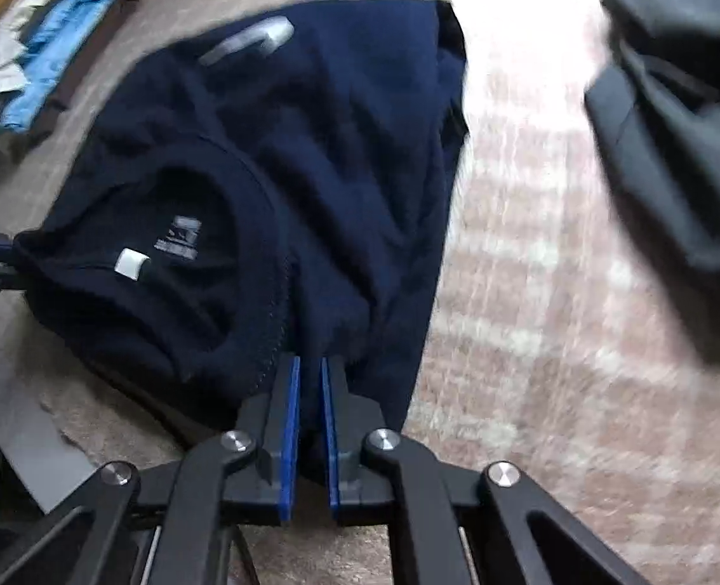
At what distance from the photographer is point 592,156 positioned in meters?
0.182

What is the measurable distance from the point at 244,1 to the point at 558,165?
34.0 cm

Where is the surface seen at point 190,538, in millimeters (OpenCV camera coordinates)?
(-25, 40, 49)

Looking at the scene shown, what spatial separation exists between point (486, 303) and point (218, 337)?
12.2 cm

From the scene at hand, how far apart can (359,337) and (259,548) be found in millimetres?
132

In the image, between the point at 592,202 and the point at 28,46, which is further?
the point at 28,46

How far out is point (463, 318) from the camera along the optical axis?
0.597 feet

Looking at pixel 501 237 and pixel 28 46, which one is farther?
pixel 28 46

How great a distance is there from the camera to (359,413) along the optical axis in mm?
93

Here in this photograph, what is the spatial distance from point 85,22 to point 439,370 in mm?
541

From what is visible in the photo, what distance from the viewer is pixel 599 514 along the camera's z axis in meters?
0.137

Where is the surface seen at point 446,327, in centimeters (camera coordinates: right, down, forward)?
(4.1, 1.7, 18.3)

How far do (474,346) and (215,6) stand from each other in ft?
1.366

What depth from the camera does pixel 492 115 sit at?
0.674 feet

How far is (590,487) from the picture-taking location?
14.2cm

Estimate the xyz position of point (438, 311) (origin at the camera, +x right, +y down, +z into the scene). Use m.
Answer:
(0.038, 0.009, 0.186)

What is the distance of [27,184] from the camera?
0.322 meters

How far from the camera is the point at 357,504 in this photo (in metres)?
0.068

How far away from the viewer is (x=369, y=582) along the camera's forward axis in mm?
154

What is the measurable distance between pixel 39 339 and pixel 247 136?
0.248 m
